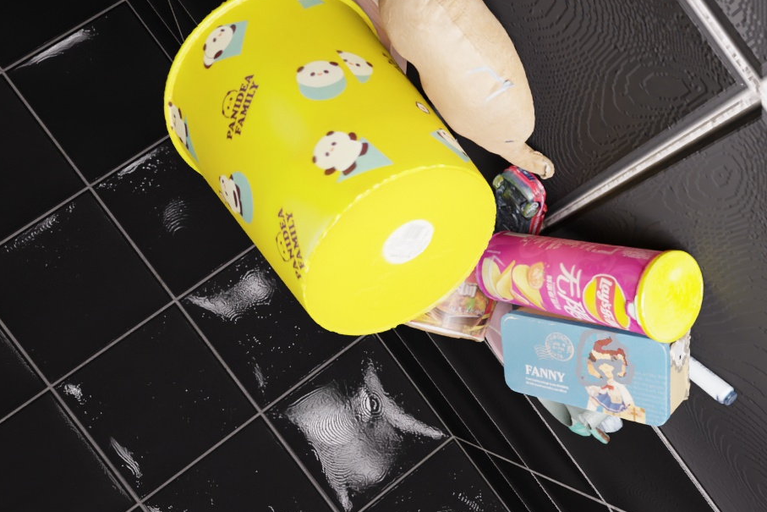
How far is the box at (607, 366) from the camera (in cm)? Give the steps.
Opposite edges: (503, 354), (689, 383)
Real size ≈ 17.6 cm
Apparent size = √((689 − 503)² + (383 − 354)²) = 188 px
Focal length ≈ 780 px
Distance = focal length × real size ÷ apparent size = 780 × 17.6 ÷ 188 = 73.0 cm
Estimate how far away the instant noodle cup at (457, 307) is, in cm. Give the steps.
Opposite edges: (407, 325), (474, 275)
Real size ≈ 10.6 cm
Apparent size = √((474 − 407)² + (325 − 275)²) = 84 px
Distance = focal length × real size ÷ apparent size = 780 × 10.6 ÷ 84 = 98.4 cm
